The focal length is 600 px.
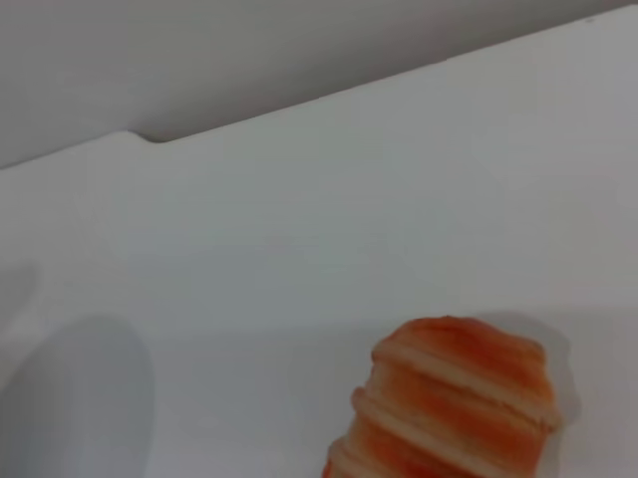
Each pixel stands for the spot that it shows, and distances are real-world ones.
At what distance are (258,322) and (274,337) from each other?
0.044 ft

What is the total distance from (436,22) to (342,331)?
16.2 centimetres

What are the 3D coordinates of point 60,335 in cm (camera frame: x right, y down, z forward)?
(-15.6, 5.6, 35.7)

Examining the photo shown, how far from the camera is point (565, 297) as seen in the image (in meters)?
0.210

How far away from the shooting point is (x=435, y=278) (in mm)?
241

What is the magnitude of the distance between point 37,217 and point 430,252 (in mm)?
315

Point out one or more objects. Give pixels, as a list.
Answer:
- bread (454, 408)

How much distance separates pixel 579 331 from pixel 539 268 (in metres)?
0.027

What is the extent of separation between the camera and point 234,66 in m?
0.348

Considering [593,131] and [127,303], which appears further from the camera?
[127,303]

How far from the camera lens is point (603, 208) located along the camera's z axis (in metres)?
0.218

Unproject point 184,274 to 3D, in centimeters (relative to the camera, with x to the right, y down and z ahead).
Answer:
(-7.5, 1.8, 32.3)

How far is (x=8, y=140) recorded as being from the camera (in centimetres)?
46.3

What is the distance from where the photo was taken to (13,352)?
1.228ft

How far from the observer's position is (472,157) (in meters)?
0.259

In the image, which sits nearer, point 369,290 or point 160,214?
point 369,290

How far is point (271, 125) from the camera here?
1.130 feet
